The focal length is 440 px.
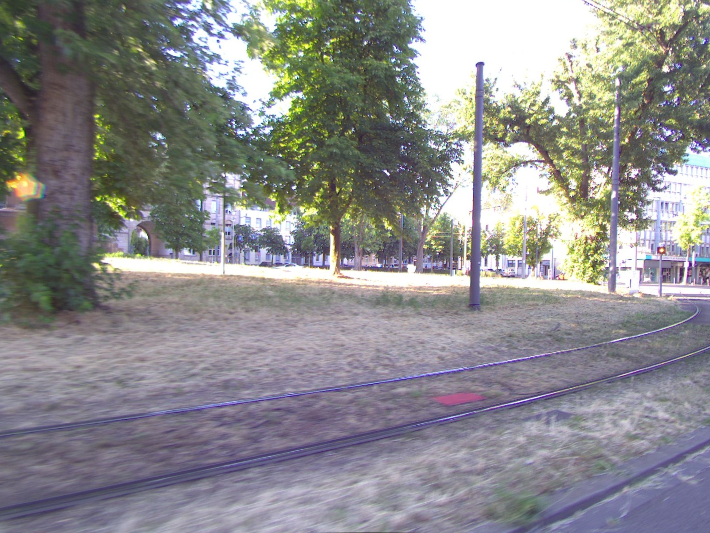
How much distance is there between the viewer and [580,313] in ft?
40.5

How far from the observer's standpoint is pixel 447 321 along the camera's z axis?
31.9ft

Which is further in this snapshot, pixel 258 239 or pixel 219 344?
pixel 258 239

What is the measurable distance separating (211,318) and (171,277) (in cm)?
764

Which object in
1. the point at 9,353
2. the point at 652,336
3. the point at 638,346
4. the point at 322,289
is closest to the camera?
the point at 9,353

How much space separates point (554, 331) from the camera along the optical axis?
9779 mm

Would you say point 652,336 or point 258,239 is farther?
point 258,239

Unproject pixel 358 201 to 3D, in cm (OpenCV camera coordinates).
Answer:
(16, -242, 1699)

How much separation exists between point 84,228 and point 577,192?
95.5 feet

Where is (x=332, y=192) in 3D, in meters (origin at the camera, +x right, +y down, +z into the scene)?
(-0.93, -2.93, 18.07)

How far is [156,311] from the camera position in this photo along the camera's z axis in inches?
331

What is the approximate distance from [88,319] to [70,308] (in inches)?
25.8

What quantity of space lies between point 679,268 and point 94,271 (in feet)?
301

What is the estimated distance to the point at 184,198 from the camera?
9310 mm

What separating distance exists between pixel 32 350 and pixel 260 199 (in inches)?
165

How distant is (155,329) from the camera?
7.22m

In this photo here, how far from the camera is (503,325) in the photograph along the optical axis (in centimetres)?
982

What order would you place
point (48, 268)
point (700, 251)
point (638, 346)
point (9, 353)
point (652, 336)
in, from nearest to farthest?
point (9, 353), point (48, 268), point (638, 346), point (652, 336), point (700, 251)

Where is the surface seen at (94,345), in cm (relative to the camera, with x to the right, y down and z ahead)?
(-364, 106, 626)

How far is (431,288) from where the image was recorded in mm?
18041

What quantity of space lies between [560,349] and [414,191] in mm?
10705

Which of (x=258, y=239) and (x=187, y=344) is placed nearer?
(x=187, y=344)

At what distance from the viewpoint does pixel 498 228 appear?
2956 inches
